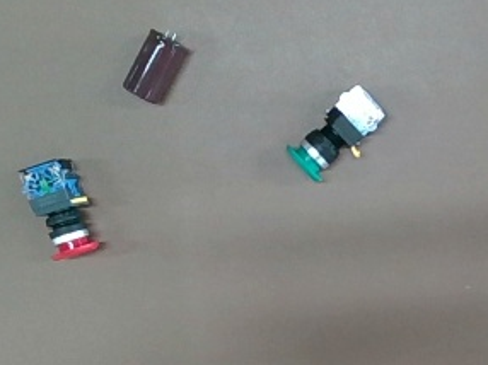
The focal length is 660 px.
To reach the green button, which vertical direction in the picture must the dark cylinder travel?
Answer:
down
Which side is the dark cylinder on compared to the green button in the image, right or left?
Answer:
left
Given a 20 millimeters finger opening, is the dark cylinder narrow enough? Write 1 for yes and 0 for no.
Answer:
0
